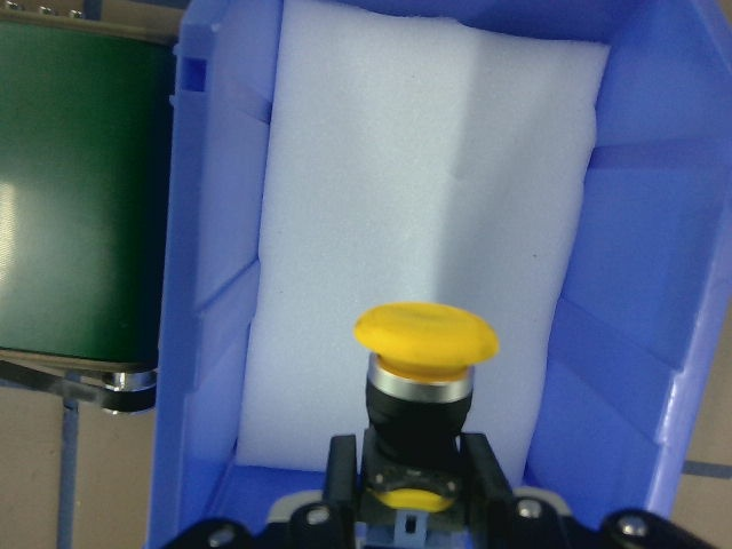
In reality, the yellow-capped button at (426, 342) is 4 cm wide.
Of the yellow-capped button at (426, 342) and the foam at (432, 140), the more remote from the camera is the foam.
